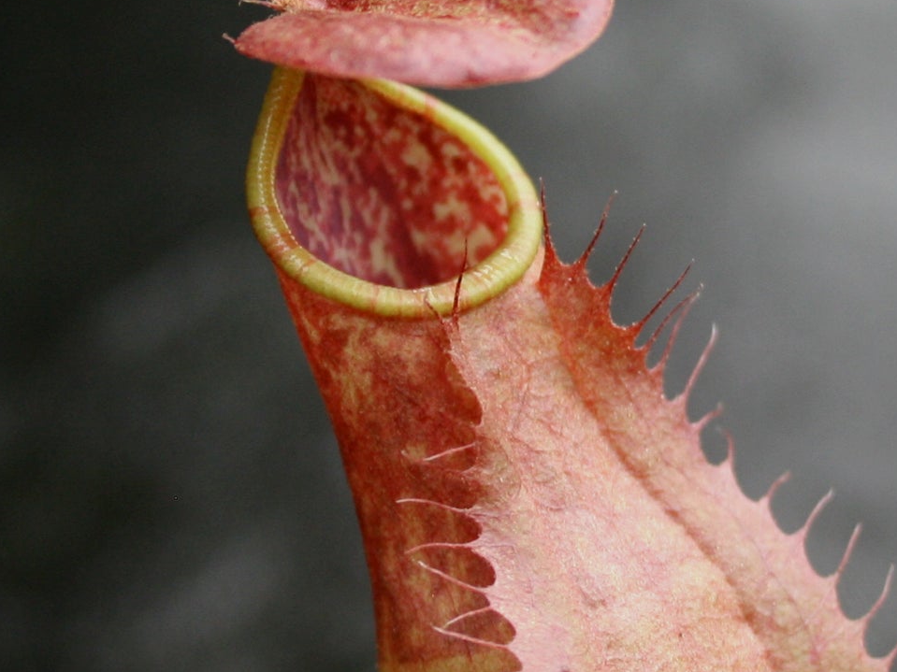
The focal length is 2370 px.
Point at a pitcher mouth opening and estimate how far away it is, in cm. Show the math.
Location: (387, 198)
Opposite edges: (255, 133), (530, 263)
Span in pixels = √((530 - 255)² + (263 - 133)²) = 304 px
True span ≈ 2.3 cm
Distance = focal length · true span / span in pixels = 2370 · 2.3 / 304 = 17.9 cm
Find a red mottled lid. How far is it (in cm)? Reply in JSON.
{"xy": [441, 10], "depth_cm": 15.5}
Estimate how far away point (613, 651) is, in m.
0.157
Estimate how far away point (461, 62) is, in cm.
14.4
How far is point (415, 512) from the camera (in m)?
0.165
